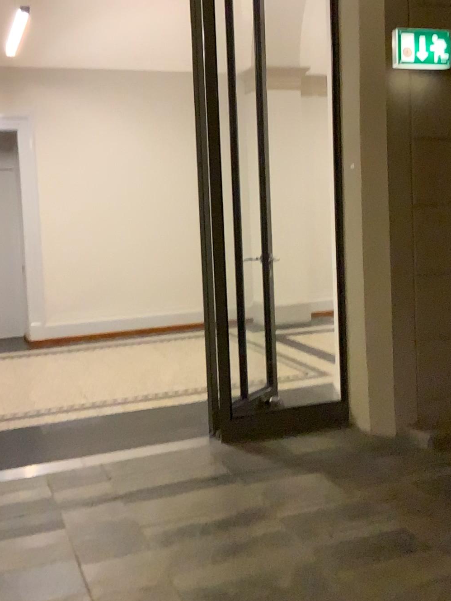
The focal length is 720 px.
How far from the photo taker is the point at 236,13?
4.55m

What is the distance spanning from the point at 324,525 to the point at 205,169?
81.7 inches

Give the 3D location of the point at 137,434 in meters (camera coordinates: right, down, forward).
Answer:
(-0.54, 0.81, 4.47)

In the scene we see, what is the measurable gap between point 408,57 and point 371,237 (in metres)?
1.07

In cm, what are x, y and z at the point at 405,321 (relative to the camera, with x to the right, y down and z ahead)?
(109, 13, 439)

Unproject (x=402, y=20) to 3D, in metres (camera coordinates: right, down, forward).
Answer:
(1.03, -1.63, 4.13)

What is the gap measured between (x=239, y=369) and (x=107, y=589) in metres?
1.95

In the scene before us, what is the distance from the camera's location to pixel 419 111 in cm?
424

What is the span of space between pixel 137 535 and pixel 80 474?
0.82 m

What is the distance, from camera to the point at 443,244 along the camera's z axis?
173 inches

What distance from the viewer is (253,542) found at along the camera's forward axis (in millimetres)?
3092

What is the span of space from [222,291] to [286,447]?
98 cm

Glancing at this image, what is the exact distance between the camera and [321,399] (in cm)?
478

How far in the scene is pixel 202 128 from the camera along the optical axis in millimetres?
4177

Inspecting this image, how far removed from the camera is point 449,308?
176 inches

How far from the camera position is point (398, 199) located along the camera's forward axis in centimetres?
428

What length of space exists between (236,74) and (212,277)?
1367 millimetres

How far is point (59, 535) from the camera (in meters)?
3.20
